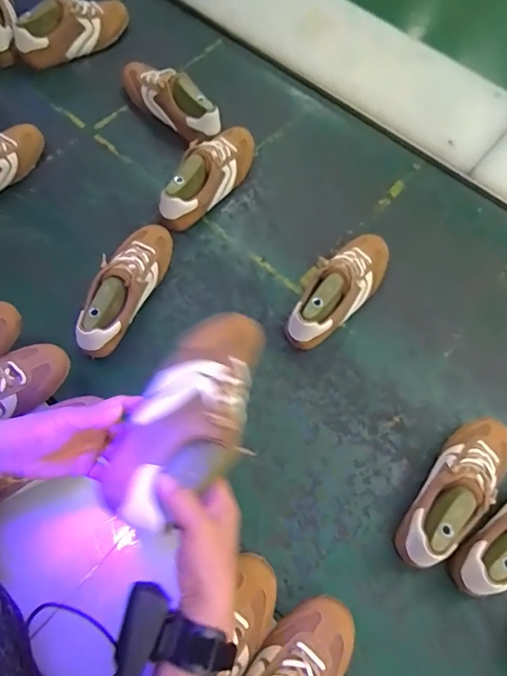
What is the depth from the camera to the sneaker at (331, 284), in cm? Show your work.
Edges: (286, 336), (384, 241)
Physical size across the view ≈ 22.6 cm
Apparent size = √((384 - 286)² + (336 - 241)²) = 136 px
Focal length ≈ 470 px
Depth = focal length × physical size / apparent size = 470 × 22.6 / 136 = 78.1 cm
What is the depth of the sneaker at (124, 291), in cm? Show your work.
Edges: (161, 225), (78, 347)
Physical size across the view ≈ 23.8 cm
Apparent size = √((161 - 78)² + (347 - 225)²) = 148 px
Depth = focal length × physical size / apparent size = 470 × 23.8 / 148 = 75.6 cm
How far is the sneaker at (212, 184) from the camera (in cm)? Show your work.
Edges: (159, 213), (250, 133)
Physical size across the view ≈ 22.1 cm
Apparent size = √((250 - 159)² + (213 - 133)²) = 121 px
Depth = focal length × physical size / apparent size = 470 × 22.1 / 121 = 85.8 cm
